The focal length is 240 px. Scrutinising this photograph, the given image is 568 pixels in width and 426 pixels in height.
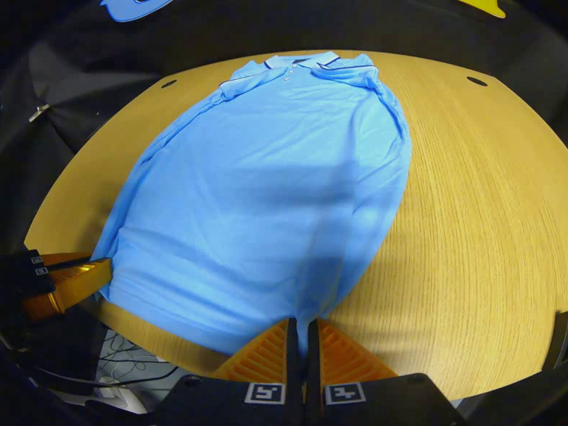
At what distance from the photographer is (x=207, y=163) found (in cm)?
24.2

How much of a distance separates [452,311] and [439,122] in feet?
0.81

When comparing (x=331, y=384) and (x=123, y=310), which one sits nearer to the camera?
(x=331, y=384)

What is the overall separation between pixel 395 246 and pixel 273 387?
13.1 centimetres

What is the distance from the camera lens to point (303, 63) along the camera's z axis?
1.279 feet

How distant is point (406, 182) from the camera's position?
0.590 ft

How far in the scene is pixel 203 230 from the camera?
18.9 centimetres

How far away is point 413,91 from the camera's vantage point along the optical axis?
0.28 meters

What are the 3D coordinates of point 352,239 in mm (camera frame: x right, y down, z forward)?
(49, 21, 159)

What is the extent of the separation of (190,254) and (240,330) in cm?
7.9

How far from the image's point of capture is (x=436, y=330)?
4.30 inches

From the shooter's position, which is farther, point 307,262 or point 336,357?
point 307,262

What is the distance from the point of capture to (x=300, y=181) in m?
0.20

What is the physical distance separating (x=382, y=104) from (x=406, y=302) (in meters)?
0.27

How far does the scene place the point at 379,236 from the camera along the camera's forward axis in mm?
156

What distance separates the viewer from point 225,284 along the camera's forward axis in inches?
6.21

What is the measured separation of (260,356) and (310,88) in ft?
1.23

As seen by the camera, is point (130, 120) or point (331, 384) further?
point (130, 120)

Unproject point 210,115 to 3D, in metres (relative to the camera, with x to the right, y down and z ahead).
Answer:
(-0.114, -0.170, 0.316)

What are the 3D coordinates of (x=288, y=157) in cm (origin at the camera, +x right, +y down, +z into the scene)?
(0.4, -6.2, 22.2)

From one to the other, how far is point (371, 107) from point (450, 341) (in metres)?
0.29

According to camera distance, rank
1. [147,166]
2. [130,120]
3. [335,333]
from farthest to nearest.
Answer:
1. [130,120]
2. [147,166]
3. [335,333]

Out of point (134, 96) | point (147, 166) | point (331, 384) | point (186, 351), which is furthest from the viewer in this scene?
point (134, 96)
